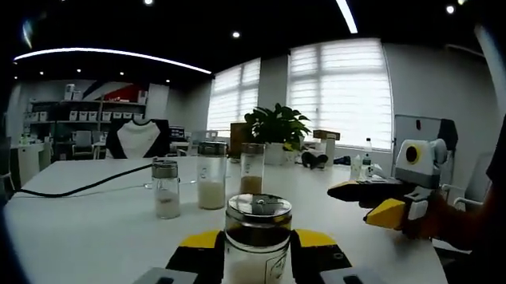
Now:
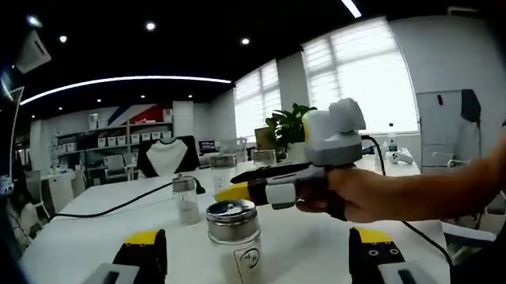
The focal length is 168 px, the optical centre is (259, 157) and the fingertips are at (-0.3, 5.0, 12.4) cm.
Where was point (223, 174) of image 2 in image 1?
[209, 163]
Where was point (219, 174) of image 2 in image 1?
[205, 163]
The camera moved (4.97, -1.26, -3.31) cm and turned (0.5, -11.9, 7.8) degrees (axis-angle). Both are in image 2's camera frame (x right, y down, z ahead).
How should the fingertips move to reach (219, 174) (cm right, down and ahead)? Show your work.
In image 1: (205, 163)
Lens distortion: small
With the camera's turn undone = (205, 163) rotated by (-0.5, 11.9, -7.8) degrees = (243, 169)
Parallax in x = 243 - 219 = 24 px
Pixels from centre = 243 - 259 = -16 px
Depth = (focal length * move right - pixels from centre * move ahead) / parallax = (168 * 4.97 - (-16) * (-3.31)) / 24 = (834.96 - 52.96) / 24 = 782 / 24 = 32.6 cm
Right of the camera = (x - centre x) * depth / focal length = (219 - 259) * 32.6 / 168 = -7.8 cm
Down from the camera = (y - centre y) * depth / focal length = (174 - 157) * 32.6 / 168 = 3.3 cm
Offset = (right, down, depth) - fingertips = (-7.8, 3.3, 32.6) - (-0.3, 5.0, 12.4) = (-7.5, -1.7, 20.2) cm
Is that point where the fingertips would close? no
